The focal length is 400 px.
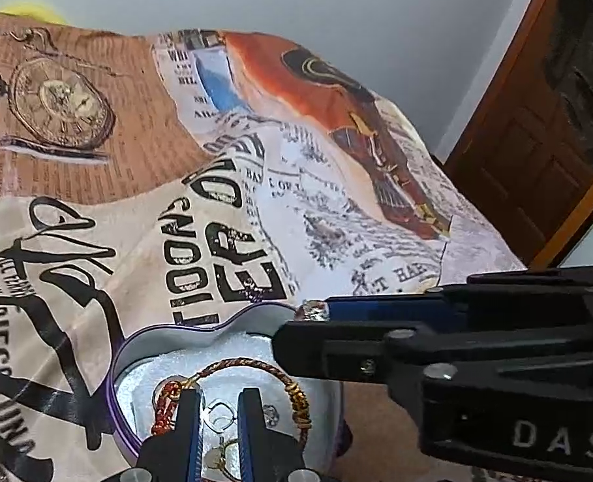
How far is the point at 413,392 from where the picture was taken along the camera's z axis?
0.084 metres

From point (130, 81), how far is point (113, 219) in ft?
0.914

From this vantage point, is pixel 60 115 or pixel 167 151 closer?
pixel 60 115

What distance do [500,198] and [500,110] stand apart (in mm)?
455

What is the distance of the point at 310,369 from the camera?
0.123m

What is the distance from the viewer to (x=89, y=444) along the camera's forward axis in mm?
134

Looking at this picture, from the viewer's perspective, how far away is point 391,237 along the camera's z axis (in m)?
0.312

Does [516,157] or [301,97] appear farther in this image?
[516,157]

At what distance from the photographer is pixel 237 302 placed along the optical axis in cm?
21.4

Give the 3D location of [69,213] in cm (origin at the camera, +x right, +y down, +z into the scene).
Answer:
(-19.3, -2.9, 30.6)

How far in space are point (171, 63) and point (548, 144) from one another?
1764 mm

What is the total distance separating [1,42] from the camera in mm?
305

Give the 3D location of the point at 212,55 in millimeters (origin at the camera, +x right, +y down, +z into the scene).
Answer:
(-123, -310, 601)

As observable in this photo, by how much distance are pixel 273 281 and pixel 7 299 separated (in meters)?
0.149

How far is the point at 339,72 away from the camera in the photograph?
64.8 centimetres

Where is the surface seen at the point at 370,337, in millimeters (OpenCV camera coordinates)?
(22, 27, 113)

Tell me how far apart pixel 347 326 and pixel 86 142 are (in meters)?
0.364

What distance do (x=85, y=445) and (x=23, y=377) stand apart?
42 mm

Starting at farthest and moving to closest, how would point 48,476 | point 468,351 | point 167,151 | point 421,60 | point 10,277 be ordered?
point 421,60 > point 167,151 > point 10,277 > point 48,476 > point 468,351

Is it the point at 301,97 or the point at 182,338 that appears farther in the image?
the point at 301,97

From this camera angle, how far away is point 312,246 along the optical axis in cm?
27.4

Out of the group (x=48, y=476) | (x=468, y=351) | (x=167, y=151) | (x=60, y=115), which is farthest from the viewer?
(x=167, y=151)

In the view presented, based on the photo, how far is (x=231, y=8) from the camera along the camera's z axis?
117.1 cm
